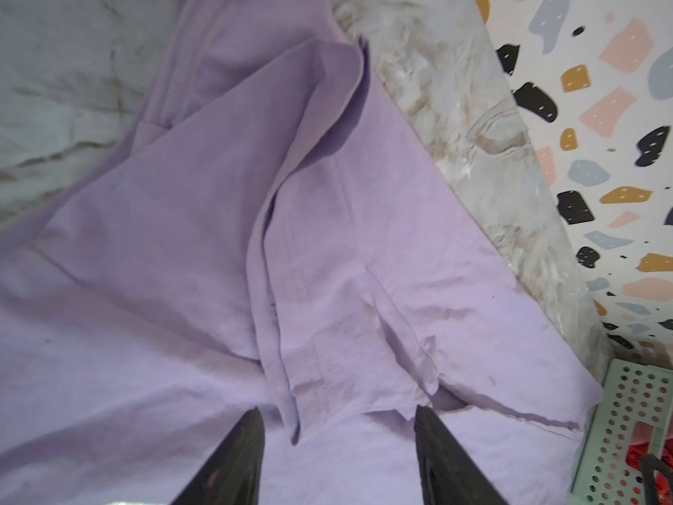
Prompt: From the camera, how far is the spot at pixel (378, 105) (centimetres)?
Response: I'd say 18.4 centimetres.

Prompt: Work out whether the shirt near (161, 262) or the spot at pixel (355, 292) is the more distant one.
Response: It would be the spot at pixel (355, 292).

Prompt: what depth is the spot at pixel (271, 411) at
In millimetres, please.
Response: The camera is 160 millimetres from the spot at pixel (271, 411).

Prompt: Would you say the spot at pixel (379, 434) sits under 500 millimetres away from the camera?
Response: Yes

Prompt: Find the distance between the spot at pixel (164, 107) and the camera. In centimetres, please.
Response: Close to 12.5 centimetres.

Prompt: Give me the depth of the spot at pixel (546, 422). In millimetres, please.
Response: Close to 369 millimetres.

